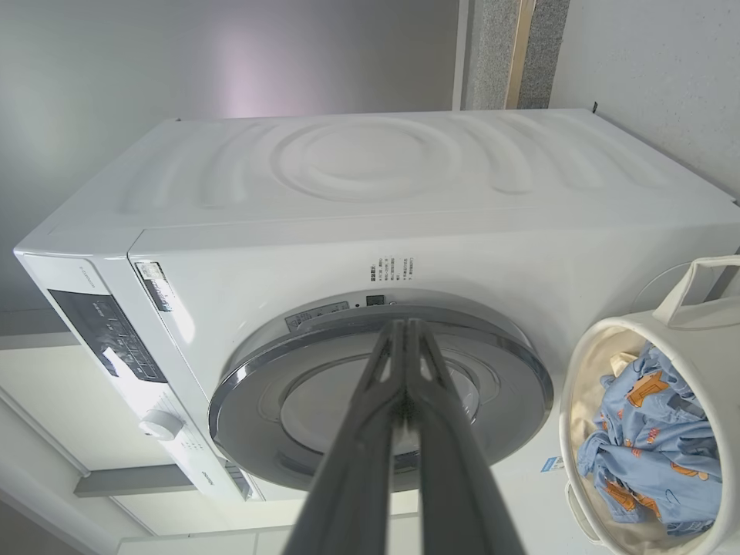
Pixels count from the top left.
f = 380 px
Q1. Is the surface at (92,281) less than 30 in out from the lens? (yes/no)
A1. yes

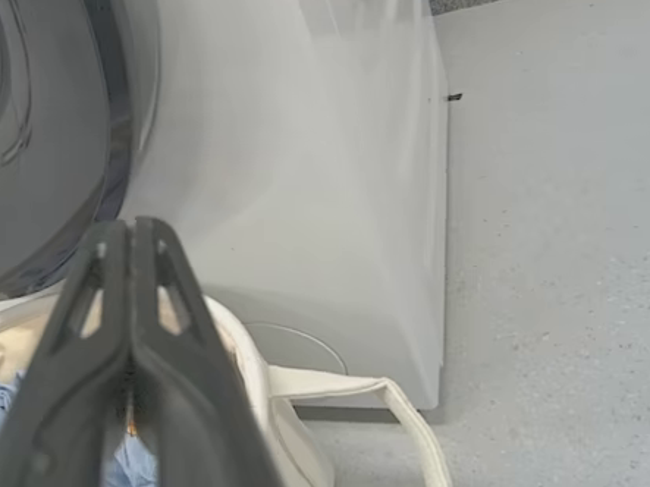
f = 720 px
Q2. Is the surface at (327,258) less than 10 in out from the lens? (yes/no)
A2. no

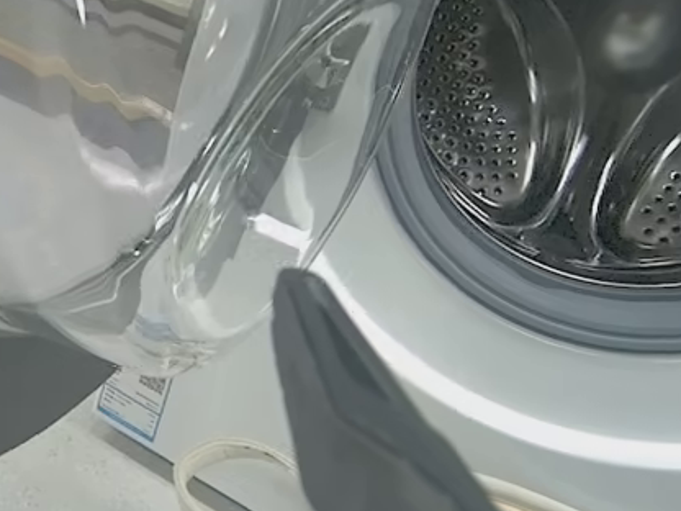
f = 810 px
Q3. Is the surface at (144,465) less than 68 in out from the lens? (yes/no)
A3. yes

